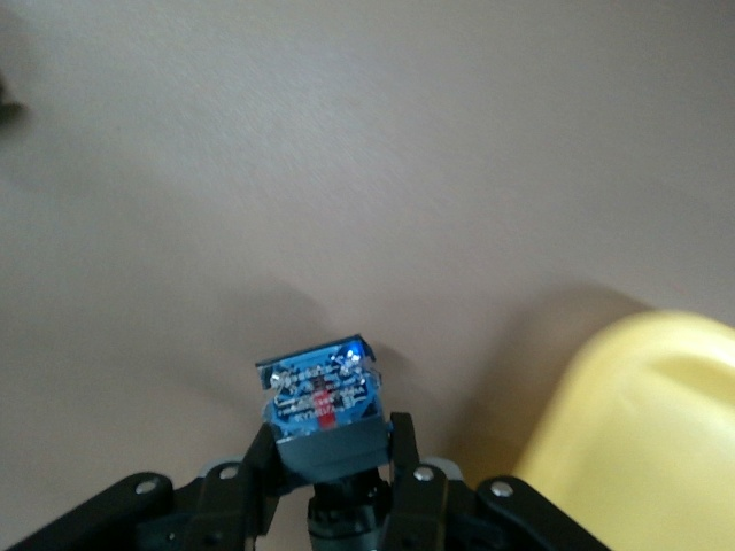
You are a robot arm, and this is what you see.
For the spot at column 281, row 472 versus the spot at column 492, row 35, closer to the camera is the spot at column 281, row 472.
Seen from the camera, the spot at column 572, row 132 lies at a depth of 0.179 metres.
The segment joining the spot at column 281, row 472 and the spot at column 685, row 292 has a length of 0.169 metres.
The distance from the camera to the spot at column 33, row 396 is 0.202 metres.
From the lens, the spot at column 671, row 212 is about 0.178 metres away.
